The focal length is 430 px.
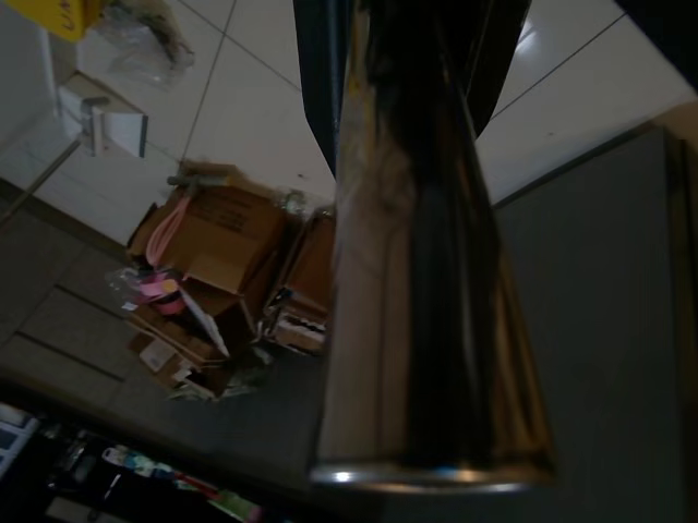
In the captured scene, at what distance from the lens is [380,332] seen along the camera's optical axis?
6.2cm

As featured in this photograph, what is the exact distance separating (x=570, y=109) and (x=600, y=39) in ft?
0.399

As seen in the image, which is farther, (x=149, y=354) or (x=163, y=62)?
(x=149, y=354)

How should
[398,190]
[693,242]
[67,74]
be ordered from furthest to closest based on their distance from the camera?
[67,74] > [693,242] > [398,190]

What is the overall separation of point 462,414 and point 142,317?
1316 millimetres

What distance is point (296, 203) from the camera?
3.907 ft

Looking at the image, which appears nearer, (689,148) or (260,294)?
(689,148)

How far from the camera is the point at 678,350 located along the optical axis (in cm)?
47.7

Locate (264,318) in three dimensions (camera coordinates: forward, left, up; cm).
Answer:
(119.4, 23.4, -13.7)

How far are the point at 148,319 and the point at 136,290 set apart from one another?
0.112m

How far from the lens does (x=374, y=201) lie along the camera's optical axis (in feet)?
0.238

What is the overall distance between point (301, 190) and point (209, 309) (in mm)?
400

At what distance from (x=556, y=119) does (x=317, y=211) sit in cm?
65.9

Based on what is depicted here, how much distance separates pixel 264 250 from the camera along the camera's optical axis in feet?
3.862

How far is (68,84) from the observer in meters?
1.070

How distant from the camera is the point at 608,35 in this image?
63.3 cm

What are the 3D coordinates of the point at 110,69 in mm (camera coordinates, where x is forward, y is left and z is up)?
(918, 512, 430)

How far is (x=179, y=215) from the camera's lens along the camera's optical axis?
3.825ft

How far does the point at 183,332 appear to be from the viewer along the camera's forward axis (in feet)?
4.014

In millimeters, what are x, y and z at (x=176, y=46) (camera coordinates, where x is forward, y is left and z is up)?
(917, 371, 479)

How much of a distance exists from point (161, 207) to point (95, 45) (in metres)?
0.408

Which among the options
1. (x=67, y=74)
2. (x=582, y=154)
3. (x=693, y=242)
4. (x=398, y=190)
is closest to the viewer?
(x=398, y=190)
